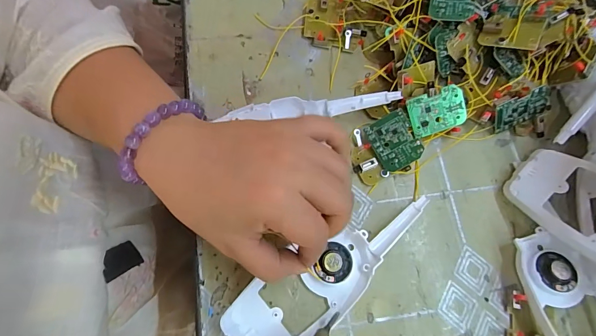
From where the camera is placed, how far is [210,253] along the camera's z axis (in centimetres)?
24.6

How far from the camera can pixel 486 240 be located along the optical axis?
263 mm

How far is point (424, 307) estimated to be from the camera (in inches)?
9.60

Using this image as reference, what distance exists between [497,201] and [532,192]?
0.084 ft

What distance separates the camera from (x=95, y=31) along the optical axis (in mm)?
231

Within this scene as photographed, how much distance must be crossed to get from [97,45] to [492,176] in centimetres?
31.3

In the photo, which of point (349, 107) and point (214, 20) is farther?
point (214, 20)

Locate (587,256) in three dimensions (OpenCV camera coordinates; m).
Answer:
(0.197, 0.060, 0.230)

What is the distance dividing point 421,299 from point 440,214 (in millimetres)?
66

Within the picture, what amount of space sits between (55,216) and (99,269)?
1.83 inches

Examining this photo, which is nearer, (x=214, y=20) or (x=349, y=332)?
(x=349, y=332)

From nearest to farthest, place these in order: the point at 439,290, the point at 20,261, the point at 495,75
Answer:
the point at 20,261 < the point at 439,290 < the point at 495,75

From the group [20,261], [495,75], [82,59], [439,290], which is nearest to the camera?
[20,261]

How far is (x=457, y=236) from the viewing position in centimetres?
26.2

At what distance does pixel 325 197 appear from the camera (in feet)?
0.610

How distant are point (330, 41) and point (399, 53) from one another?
0.203 ft

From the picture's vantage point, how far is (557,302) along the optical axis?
24.0cm

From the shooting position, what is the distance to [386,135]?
0.880 feet

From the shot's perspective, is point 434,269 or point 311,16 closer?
point 434,269

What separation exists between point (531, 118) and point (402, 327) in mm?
199

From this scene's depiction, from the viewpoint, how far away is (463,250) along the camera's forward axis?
0.848 feet

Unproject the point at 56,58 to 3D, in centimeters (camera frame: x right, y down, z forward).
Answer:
(-15.5, -7.0, 21.6)

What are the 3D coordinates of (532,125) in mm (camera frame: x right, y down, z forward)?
(196, -36, 282)
